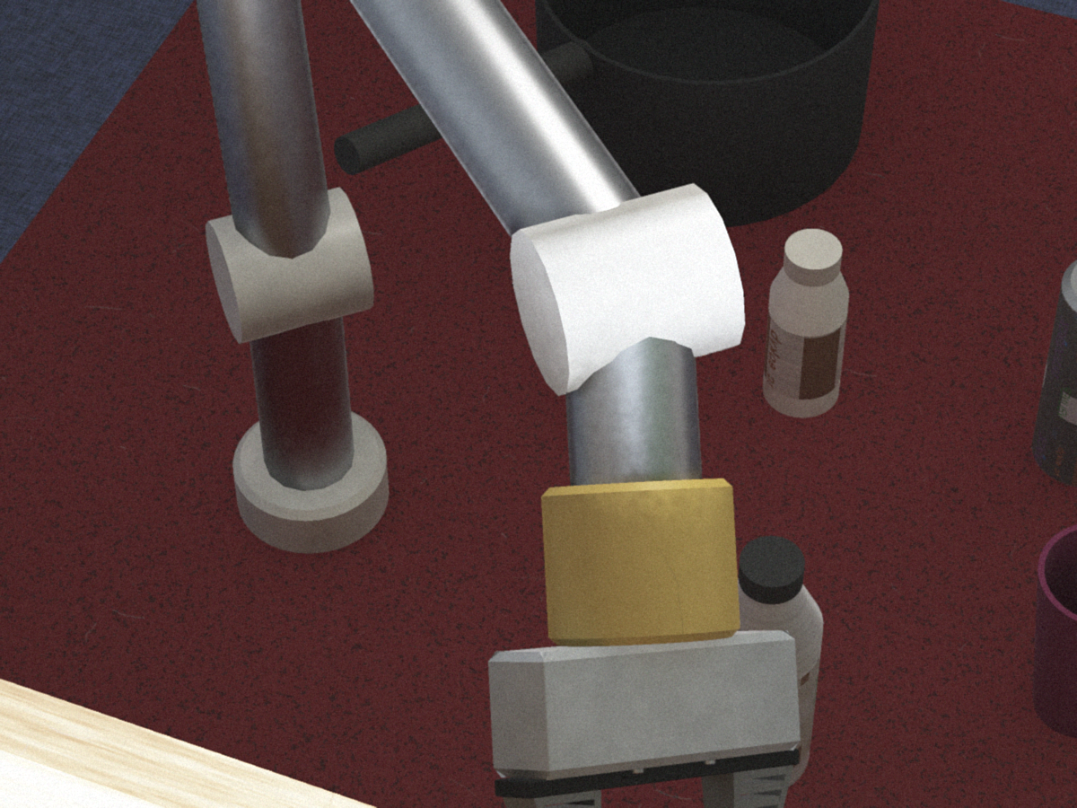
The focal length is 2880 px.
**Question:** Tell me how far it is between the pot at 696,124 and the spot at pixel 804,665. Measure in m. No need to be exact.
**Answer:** About 0.4 metres apart.

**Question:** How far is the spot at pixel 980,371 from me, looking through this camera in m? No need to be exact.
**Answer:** That's 1.6 metres.

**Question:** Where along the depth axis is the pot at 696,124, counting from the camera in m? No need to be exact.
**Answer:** It's roughly 1.6 metres from the lens.

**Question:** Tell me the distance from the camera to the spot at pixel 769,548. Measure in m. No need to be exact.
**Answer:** Its depth is about 1.3 metres.

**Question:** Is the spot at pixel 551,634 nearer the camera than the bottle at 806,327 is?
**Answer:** Yep.

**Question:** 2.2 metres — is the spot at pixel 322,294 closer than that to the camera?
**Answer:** Yep.

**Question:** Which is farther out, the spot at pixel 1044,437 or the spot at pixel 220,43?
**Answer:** That's the spot at pixel 1044,437.

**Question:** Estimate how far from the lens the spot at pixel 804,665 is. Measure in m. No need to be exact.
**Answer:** Its depth is about 1.3 metres.

